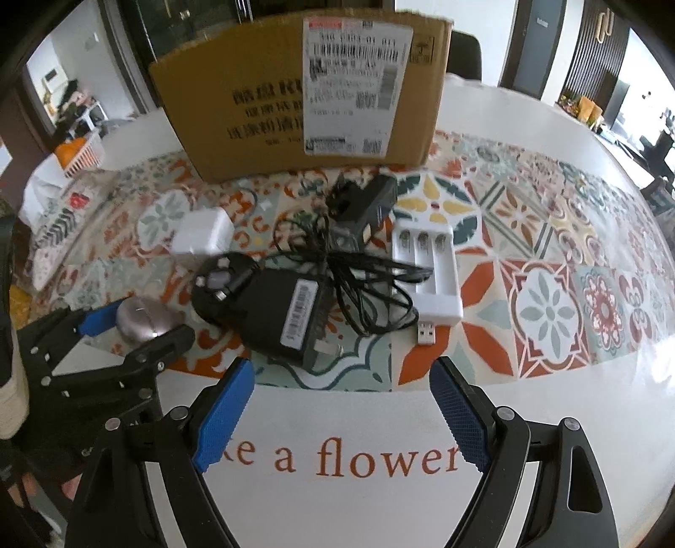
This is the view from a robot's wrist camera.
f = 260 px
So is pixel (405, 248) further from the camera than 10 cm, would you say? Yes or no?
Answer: yes
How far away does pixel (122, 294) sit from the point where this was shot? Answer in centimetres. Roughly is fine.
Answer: 19 cm.
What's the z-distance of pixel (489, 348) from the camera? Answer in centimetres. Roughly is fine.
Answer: It's 16 cm away.
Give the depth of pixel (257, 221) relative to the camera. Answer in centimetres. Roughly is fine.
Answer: Approximately 21 cm.
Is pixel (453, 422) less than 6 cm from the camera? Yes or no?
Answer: no
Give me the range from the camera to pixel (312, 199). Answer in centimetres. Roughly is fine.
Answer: It's about 22 cm away.
